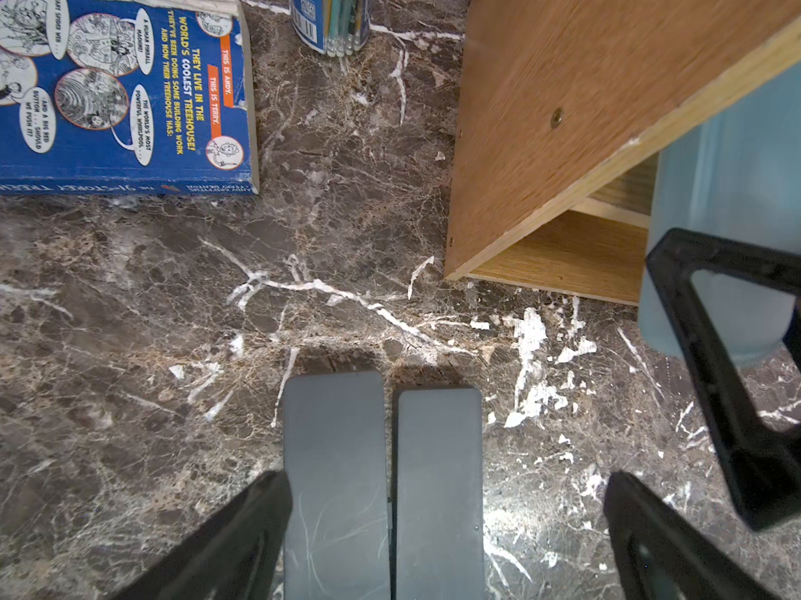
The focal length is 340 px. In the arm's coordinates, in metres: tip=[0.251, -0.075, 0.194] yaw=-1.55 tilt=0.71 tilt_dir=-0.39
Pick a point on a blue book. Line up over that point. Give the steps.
Blue book: pixel (114, 88)
Spot straight below the gripper: (374, 412)
Error right in the picture ≈ -0.176 m
Error up in the picture ≈ 0.201 m
Picture right, in the arm's axes = (cos(yaw), sin(yaw)) = (cos(-1.55), sin(-1.55)) = (0.021, -1.000)
Picture up, in the arm's axes = (-sin(yaw), cos(yaw)) = (1.000, 0.021)
Move = error right × picture right + error up × picture up = -0.176 × (0.021, -1.000) + 0.201 × (1.000, 0.021) = (0.197, 0.180) m
New position = tip + move = (0.251, -0.075) + (0.197, 0.180) = (0.448, 0.105) m
Length of the move = √(0.197² + 0.180²) = 0.267 m
Lined up already (within 0.02 m)? 0.267 ≥ 0.02, so no
